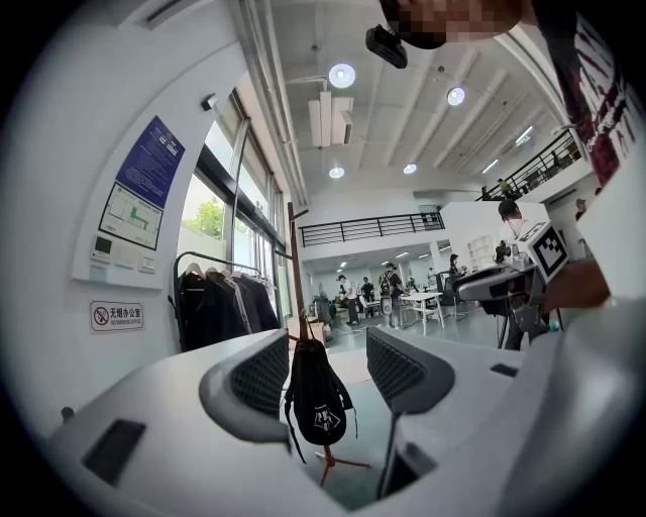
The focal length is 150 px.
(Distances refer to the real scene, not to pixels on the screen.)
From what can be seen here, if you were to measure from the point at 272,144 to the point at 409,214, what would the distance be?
5.05 meters

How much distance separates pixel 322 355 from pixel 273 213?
3495 mm

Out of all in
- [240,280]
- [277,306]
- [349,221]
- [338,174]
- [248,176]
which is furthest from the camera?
[349,221]

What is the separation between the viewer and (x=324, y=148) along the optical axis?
4068mm

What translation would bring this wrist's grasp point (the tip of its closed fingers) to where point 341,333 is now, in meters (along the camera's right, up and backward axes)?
(0.432, -1.942, -3.572)

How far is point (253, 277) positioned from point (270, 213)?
2.59m

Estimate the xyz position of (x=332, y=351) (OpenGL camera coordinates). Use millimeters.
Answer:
(151, -1824, -2637)

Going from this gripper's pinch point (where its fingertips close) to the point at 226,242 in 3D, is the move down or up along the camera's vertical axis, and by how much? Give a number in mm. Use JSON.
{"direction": "up", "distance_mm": 214}

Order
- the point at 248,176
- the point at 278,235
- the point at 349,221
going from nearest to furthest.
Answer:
the point at 248,176 < the point at 278,235 < the point at 349,221

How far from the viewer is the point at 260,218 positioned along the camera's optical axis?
2514mm

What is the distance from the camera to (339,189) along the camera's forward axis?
5.41 metres

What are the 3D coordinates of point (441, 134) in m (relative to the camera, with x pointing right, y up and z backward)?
(3.854, 4.029, -3.461)

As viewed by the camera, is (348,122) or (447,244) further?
(447,244)

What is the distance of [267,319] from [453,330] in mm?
3245

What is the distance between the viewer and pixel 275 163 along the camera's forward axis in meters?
3.45

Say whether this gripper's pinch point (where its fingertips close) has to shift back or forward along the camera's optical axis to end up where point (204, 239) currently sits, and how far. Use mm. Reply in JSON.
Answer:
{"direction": "forward", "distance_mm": 1146}

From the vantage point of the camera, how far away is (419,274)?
5095 millimetres

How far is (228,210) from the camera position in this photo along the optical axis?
5.456 ft

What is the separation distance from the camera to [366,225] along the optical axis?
17.360 ft

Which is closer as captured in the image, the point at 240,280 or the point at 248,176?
the point at 240,280

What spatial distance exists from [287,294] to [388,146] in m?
5.55

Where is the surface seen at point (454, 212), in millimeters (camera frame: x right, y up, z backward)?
(4903, 1669, -4608)

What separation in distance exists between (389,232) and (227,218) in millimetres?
5052

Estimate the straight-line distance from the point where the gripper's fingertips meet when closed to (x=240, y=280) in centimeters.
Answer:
119.4

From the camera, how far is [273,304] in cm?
285.4

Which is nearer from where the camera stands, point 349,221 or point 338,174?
point 338,174

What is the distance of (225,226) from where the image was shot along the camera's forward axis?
161.4 centimetres
